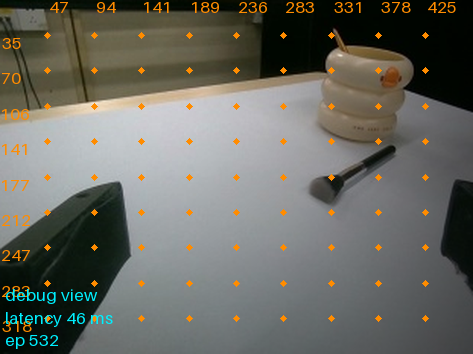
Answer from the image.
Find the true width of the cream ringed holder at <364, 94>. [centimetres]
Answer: approximately 9.5 centimeters
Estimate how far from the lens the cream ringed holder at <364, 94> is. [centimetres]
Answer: approximately 37.7 centimeters
